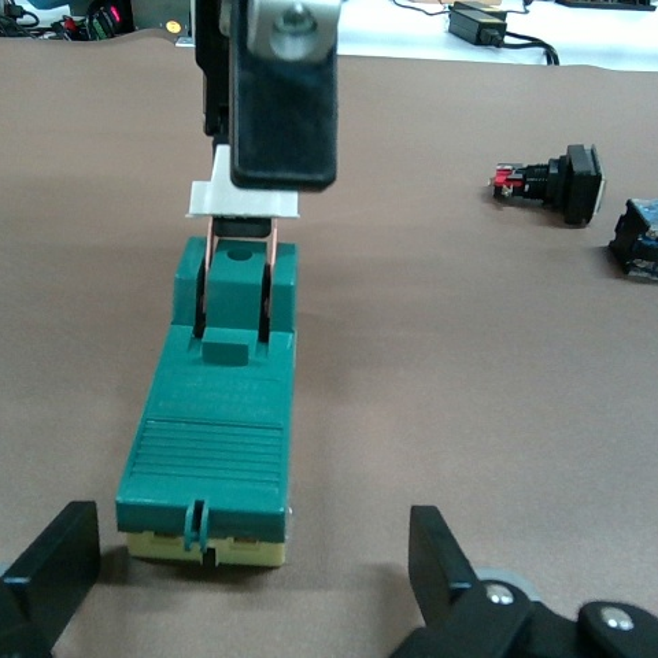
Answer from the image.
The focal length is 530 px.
<question>Give the two-axis move, ignoring depth, that centers the gripper on the load switch seen at (213,439). In inches, please.</question>
<answer>left: 0.4 in, up: 1.4 in</answer>
<question>how far away is the load switch seen at (213,439) from the camera in this shot
In inches, please.</question>
<answer>roughly 5.8 in</answer>
